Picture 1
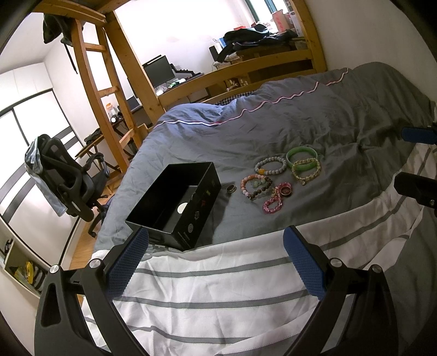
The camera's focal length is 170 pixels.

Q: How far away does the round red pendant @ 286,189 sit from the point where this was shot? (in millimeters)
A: 289 mm.
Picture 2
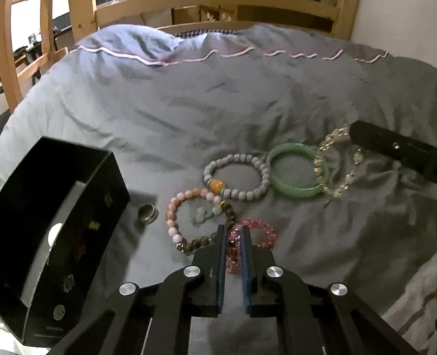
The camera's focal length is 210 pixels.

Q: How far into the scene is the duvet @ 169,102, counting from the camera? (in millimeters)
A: 279 mm.
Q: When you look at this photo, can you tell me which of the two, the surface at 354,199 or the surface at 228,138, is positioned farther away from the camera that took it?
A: The surface at 228,138.
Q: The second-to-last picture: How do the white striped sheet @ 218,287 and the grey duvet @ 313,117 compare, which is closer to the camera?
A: The white striped sheet.
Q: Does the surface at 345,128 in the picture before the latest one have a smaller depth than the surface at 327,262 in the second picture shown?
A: No.
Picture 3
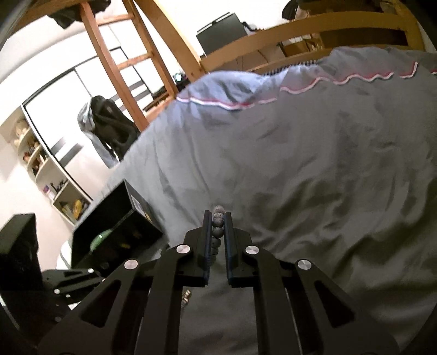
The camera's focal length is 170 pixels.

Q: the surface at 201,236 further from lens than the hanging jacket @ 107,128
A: No.
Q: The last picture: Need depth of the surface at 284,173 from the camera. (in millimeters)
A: 171 mm.
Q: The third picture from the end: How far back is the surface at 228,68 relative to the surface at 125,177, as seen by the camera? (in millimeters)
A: 315 mm.
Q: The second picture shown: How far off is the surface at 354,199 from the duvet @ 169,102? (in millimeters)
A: 271 mm.
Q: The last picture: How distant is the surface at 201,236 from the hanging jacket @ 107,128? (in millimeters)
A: 1498 mm.
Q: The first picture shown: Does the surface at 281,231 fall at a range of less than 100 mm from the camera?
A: No.
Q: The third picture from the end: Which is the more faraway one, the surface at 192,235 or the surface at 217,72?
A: The surface at 217,72.
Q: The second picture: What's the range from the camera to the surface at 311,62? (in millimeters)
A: 384 mm.
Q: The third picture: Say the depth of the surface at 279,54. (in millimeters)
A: 1258 mm.
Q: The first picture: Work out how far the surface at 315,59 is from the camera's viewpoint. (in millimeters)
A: 727 mm.
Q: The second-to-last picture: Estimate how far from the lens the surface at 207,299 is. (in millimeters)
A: 67 mm.
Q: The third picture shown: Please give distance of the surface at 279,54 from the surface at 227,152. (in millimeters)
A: 1636 mm.
